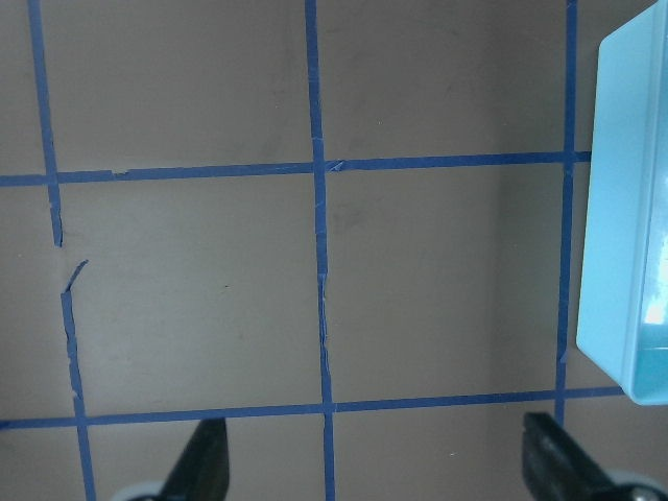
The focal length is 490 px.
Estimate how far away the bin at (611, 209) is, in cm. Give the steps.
True size ≈ 30.3 cm
Opposite edges: (622, 26), (622, 388)
Size in the image = 388 − 26 = 362 px
Depth = focal length × true size / size in the image = 490 × 30.3 / 362 = 41.0 cm
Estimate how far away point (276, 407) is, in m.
0.488
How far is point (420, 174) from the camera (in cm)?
45.8
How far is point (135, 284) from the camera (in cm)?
46.4
